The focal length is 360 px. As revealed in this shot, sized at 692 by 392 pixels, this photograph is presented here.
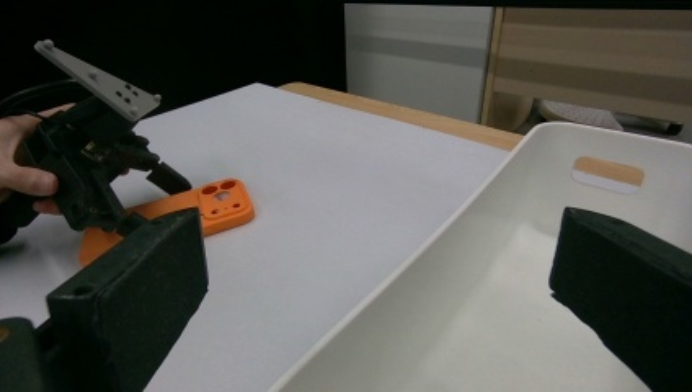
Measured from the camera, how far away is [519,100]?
1787 millimetres

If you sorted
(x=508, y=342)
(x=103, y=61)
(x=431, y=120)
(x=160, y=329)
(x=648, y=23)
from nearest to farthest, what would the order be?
(x=160, y=329) < (x=508, y=342) < (x=431, y=120) < (x=103, y=61) < (x=648, y=23)

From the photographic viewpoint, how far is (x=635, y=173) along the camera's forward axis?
15.48 inches

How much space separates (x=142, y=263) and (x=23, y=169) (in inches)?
11.11

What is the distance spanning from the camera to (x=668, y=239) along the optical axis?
22.6cm

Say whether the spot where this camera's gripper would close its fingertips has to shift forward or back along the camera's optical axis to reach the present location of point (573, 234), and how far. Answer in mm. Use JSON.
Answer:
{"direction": "back", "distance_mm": 28}

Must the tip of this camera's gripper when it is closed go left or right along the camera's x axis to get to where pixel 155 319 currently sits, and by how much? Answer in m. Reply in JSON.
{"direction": "left", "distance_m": 0.046}

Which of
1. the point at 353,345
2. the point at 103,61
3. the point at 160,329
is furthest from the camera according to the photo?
the point at 103,61

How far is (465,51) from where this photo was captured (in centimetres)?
143.8

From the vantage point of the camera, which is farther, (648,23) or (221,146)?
(648,23)

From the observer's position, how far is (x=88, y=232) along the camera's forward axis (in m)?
0.315

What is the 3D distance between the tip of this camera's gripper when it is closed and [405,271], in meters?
0.046

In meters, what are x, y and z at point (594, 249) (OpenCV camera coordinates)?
(0.056, 0.012, 0.079)

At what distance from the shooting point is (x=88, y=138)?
29.0 cm

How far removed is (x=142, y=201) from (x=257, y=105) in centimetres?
29.8

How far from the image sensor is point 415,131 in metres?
0.483

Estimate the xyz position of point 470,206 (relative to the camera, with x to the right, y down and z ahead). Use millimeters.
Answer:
(65, 6, 185)

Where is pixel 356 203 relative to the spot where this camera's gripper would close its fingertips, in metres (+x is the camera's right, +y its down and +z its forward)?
(0.002, 0.001, 0.239)

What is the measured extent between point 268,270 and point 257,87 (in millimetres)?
527

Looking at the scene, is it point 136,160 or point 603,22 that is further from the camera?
point 603,22

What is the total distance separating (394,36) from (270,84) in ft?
2.053

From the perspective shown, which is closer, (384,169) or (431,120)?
(384,169)

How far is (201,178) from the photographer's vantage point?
416 mm

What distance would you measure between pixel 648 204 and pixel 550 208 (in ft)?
0.198

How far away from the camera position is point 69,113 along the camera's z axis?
267 millimetres

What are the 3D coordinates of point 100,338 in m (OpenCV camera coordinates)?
(-0.038, 0.023, 0.055)

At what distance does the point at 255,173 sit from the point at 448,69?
4.388ft
